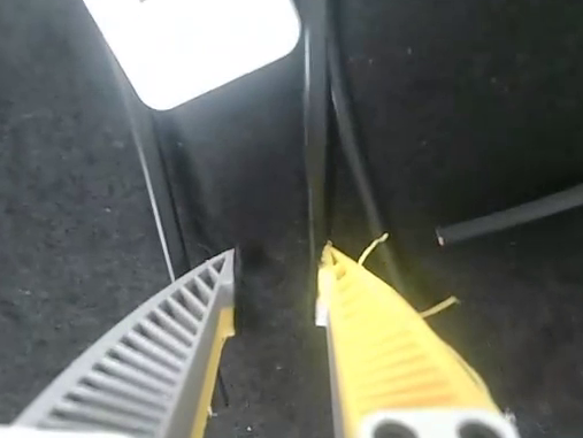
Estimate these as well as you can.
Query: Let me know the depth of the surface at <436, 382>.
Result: 8.8 centimeters.
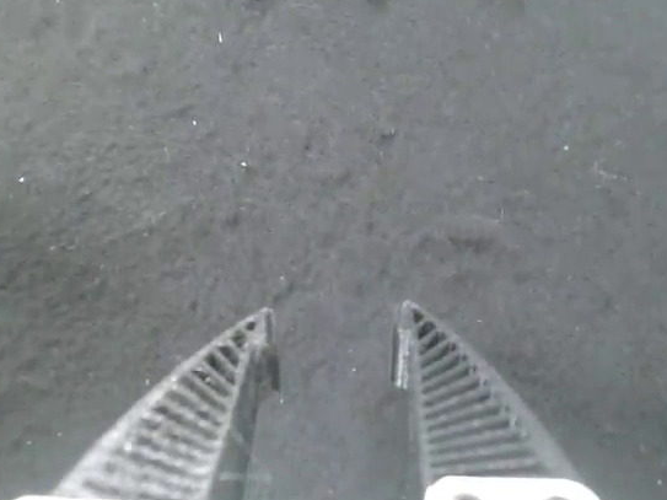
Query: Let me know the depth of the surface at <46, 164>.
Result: 20.4 centimeters.
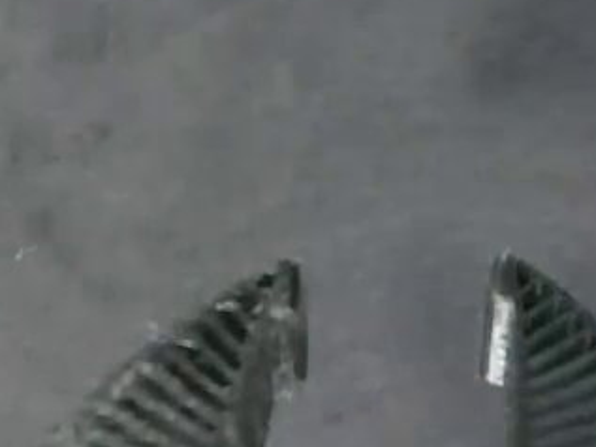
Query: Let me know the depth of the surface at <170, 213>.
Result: 17.0 centimeters.
